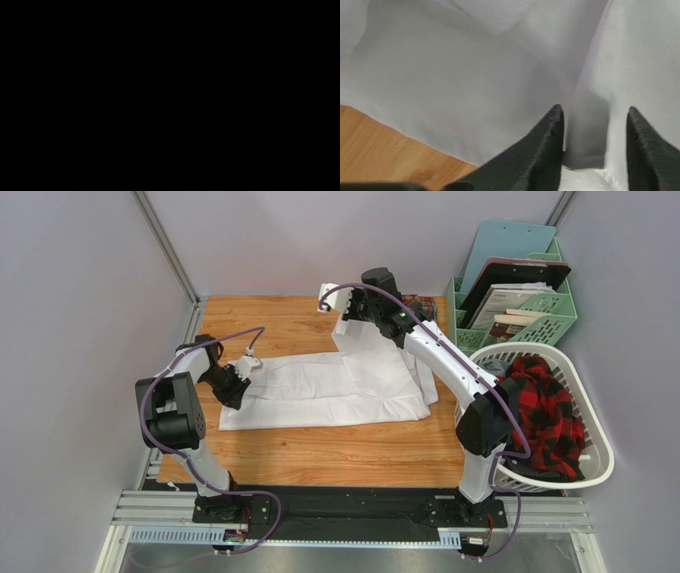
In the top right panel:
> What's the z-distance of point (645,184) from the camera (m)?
about 0.084 meters
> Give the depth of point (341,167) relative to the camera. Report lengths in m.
about 0.191 meters
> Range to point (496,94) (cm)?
about 16.8 centimeters
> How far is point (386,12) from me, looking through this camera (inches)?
about 6.0 inches
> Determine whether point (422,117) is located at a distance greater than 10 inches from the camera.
no
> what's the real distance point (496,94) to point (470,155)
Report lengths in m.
about 0.035 meters
